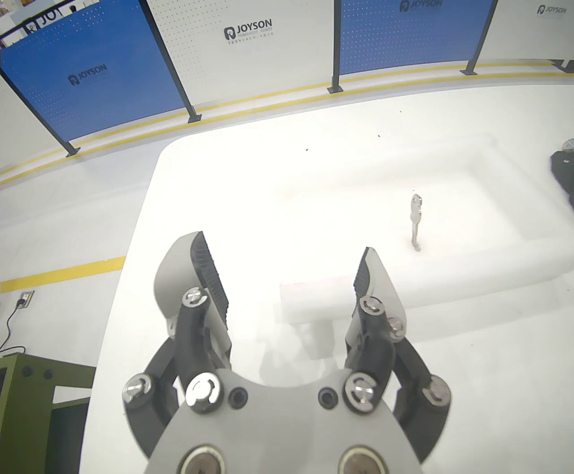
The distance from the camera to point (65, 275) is 1.31 meters.
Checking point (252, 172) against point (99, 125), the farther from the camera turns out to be point (99, 125).
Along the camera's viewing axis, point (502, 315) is 0.16 meters out.
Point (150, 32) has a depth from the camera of 1.63 meters.
